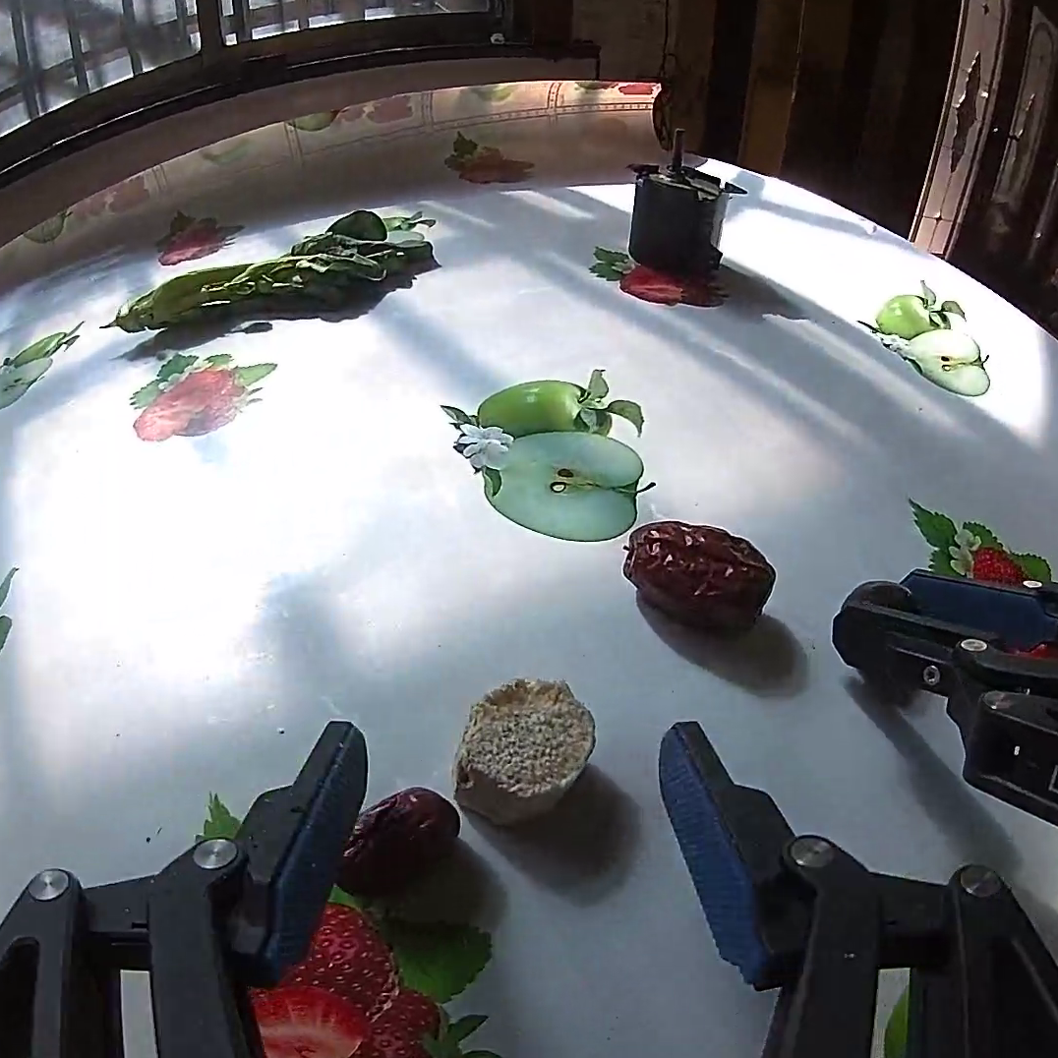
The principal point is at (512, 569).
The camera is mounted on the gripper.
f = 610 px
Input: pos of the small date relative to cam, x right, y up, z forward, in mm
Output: (-24, -57, 119)
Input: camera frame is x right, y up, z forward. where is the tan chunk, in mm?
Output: (2, -39, 129)
